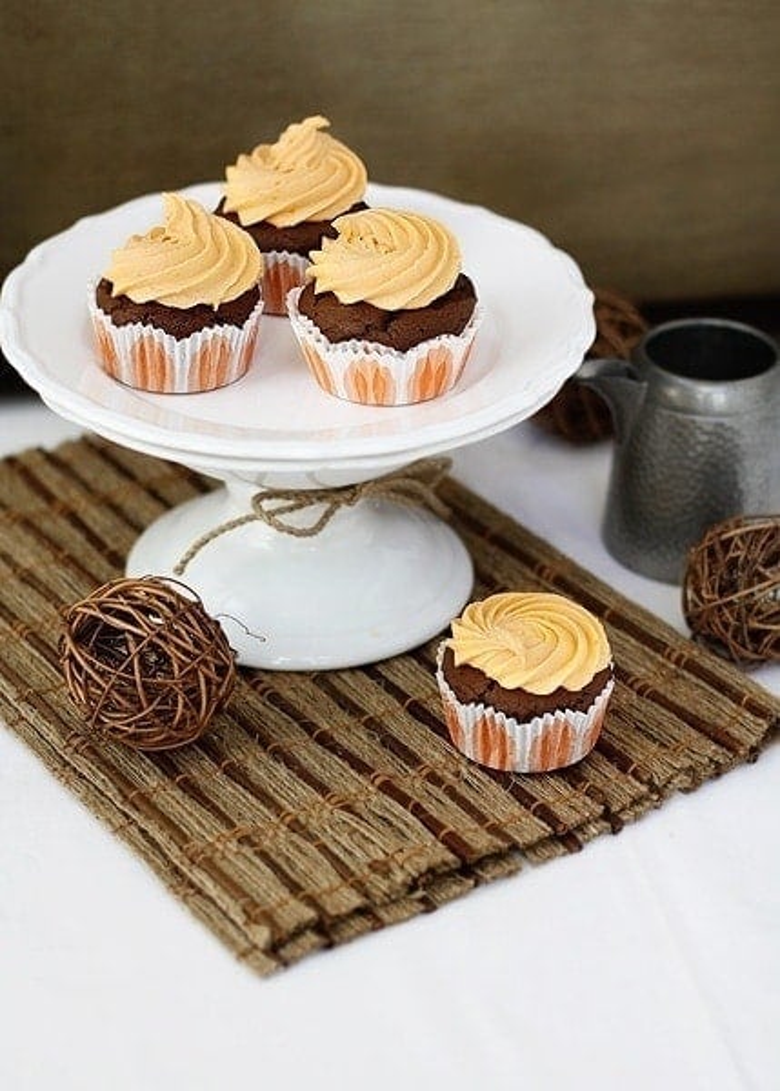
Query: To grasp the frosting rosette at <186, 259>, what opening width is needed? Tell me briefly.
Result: It measures about 6.0 cm.
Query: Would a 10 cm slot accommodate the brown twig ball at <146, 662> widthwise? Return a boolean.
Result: True
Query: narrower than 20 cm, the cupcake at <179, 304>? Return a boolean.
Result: True
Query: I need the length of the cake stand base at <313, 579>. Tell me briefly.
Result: close to 14.3 cm
